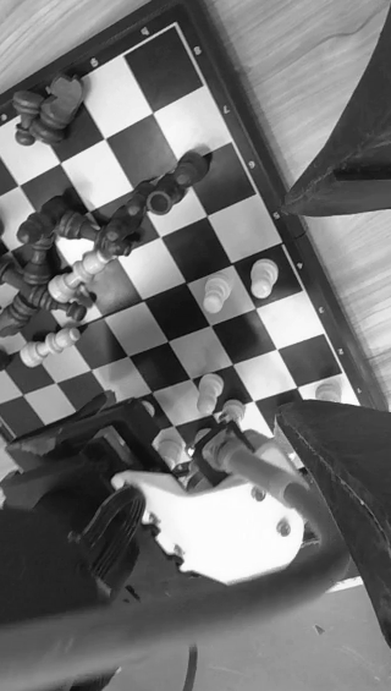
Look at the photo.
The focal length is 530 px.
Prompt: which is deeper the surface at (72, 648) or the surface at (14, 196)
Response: surface at (14, 196)

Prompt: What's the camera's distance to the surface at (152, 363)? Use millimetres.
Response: 358

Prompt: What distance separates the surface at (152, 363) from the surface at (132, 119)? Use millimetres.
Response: 158

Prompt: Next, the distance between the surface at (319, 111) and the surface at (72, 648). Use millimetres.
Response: 257

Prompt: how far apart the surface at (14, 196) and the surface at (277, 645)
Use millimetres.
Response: 468

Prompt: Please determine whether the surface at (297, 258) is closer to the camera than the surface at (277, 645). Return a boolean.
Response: True

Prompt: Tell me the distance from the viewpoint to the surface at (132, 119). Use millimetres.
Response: 274

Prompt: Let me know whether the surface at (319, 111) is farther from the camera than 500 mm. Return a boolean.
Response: False

